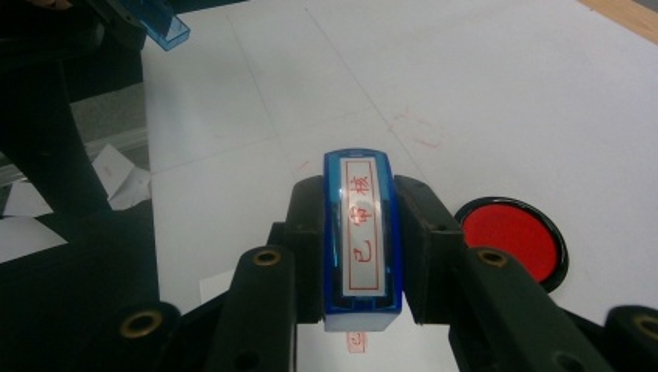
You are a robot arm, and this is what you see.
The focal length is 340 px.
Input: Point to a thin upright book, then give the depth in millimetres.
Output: no thin upright book visible
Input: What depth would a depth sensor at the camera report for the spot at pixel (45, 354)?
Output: 195mm
